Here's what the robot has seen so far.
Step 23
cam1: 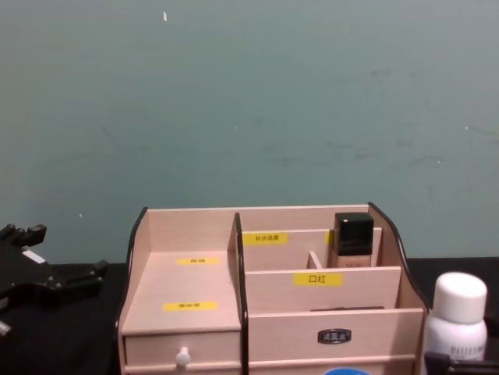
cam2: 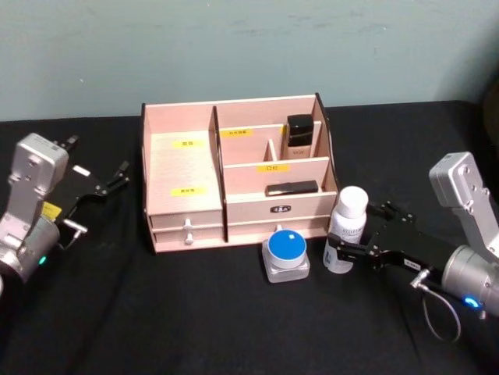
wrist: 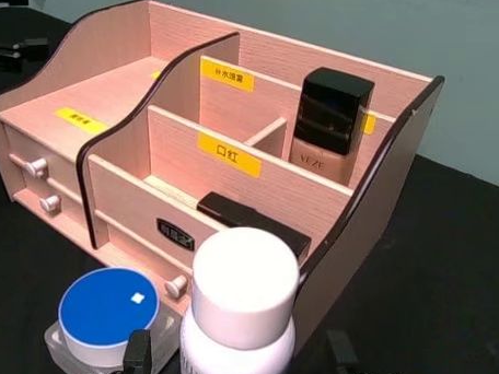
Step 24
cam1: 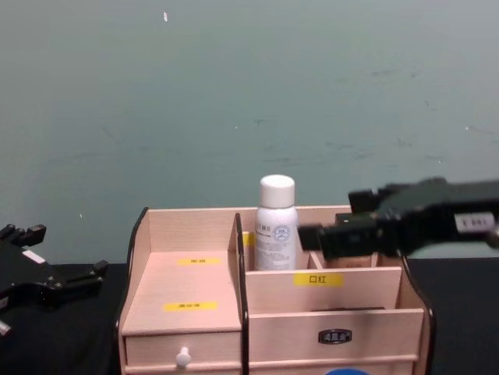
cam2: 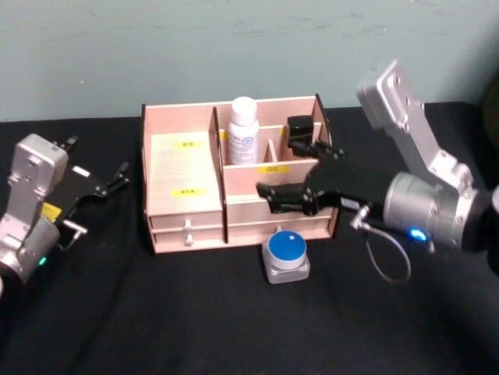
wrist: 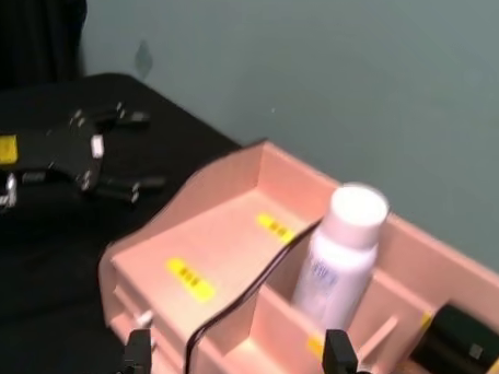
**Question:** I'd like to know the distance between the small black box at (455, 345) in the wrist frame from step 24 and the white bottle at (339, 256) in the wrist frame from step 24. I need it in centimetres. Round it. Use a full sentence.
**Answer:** Measured point to point, the small black box at (455, 345) in the wrist frame from step 24 and the white bottle at (339, 256) in the wrist frame from step 24 are 8 centimeters apart.

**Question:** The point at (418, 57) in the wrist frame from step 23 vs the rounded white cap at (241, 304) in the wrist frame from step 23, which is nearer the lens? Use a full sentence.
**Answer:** Of the point at (418, 57) in the wrist frame from step 23 and the rounded white cap at (241, 304) in the wrist frame from step 23, the shallower in depth is the rounded white cap at (241, 304) in the wrist frame from step 23.

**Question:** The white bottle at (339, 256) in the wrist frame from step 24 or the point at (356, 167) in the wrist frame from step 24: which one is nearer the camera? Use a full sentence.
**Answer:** Of the two, the white bottle at (339, 256) in the wrist frame from step 24 and the point at (356, 167) in the wrist frame from step 24, the one nearest the camera is the white bottle at (339, 256) in the wrist frame from step 24.

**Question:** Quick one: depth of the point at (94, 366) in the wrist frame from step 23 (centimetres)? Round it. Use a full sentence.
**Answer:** As far as I can tell, the point at (94, 366) in the wrist frame from step 23 is 21 centimeters from the camera.

